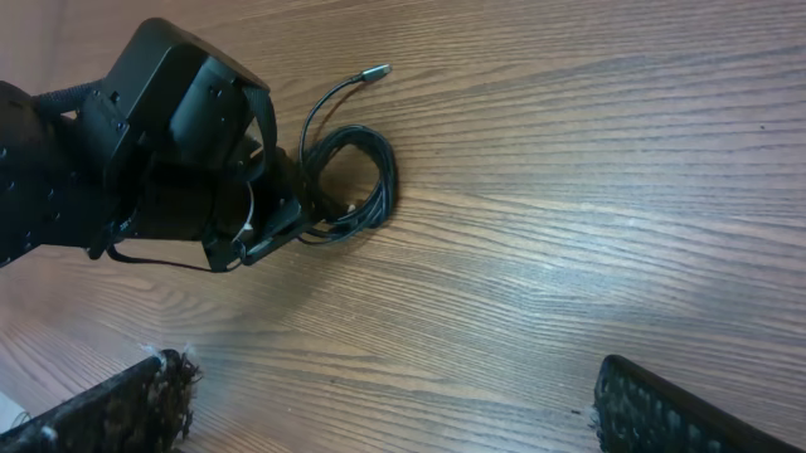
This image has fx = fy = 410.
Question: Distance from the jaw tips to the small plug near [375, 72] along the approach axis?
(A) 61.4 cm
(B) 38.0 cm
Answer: B

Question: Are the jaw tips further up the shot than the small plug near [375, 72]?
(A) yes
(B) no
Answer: B

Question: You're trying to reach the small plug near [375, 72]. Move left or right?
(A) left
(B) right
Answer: A

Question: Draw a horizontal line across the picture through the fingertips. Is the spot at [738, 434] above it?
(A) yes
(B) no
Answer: B

